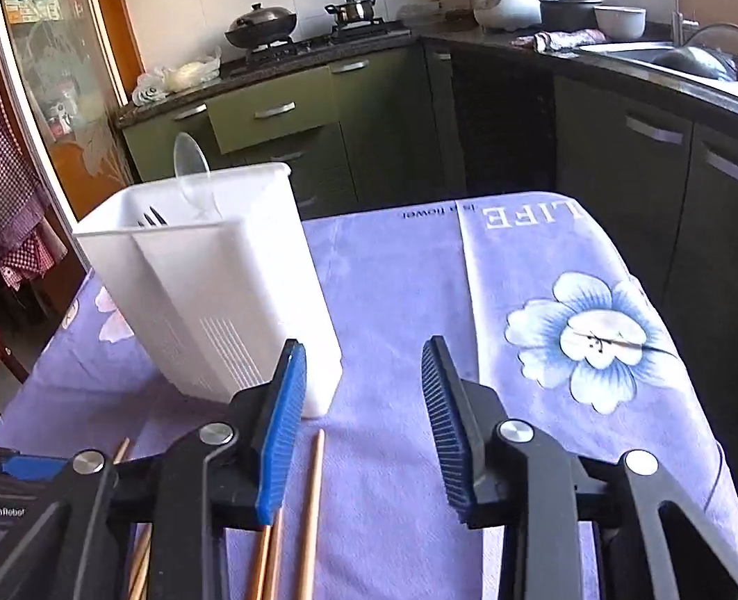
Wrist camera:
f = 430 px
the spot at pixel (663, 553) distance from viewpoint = 4.6 centimetres
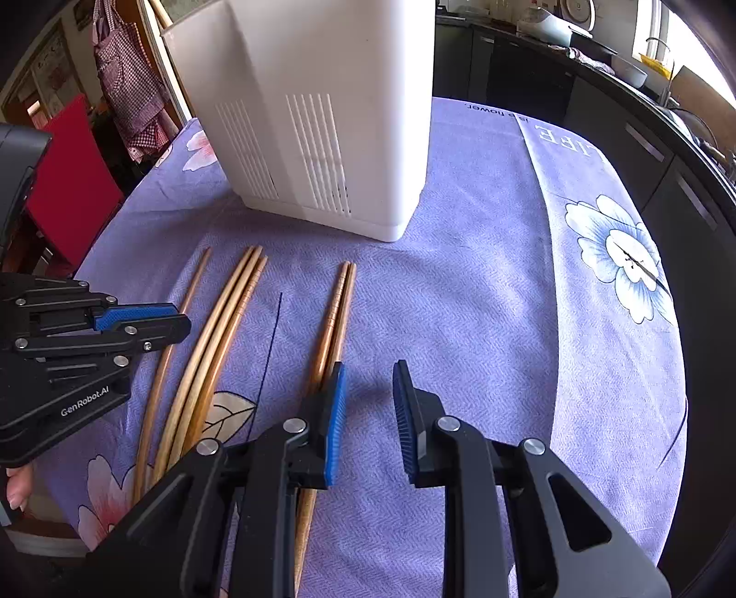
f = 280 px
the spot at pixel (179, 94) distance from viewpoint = 67.1 centimetres
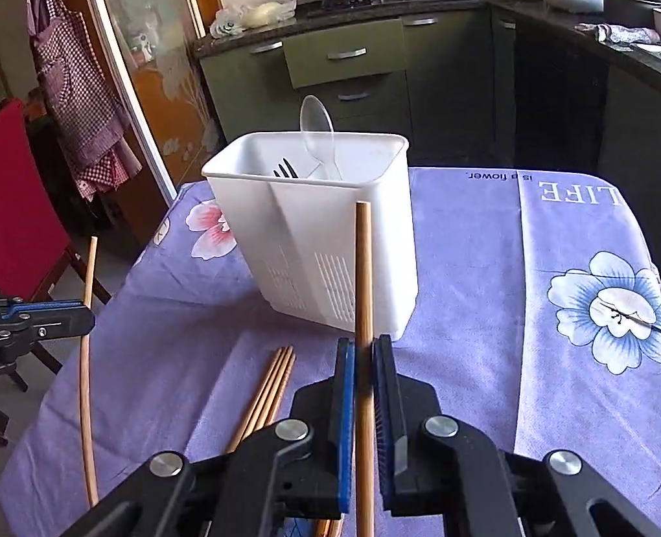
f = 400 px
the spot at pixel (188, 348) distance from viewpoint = 36.4 centimetres
